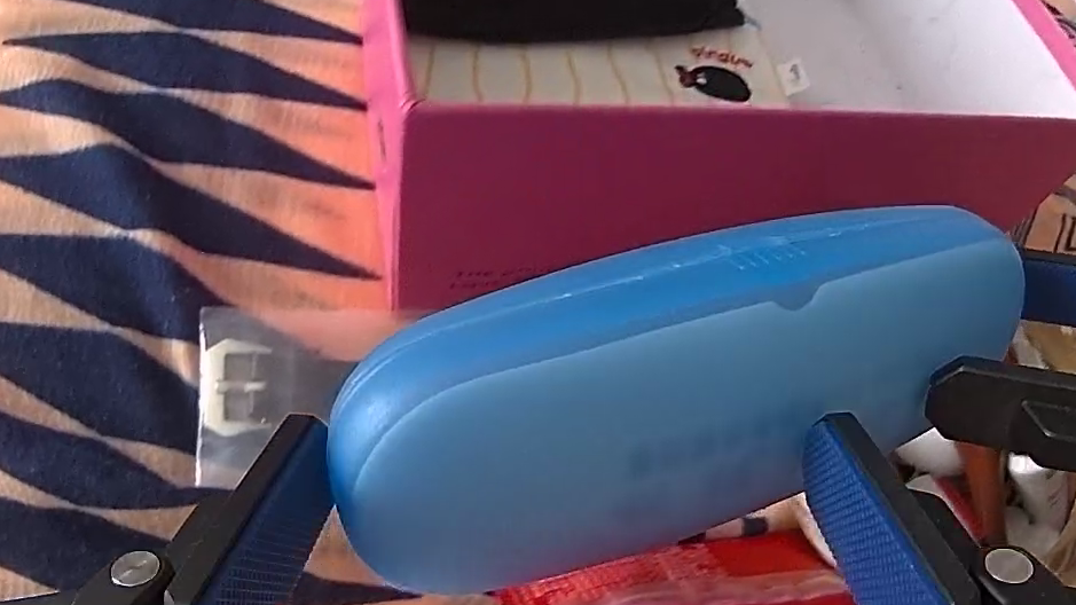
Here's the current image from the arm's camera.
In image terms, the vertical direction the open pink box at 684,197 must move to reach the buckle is down.
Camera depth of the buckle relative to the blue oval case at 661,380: farther.
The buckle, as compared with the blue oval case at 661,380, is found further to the left in the image.
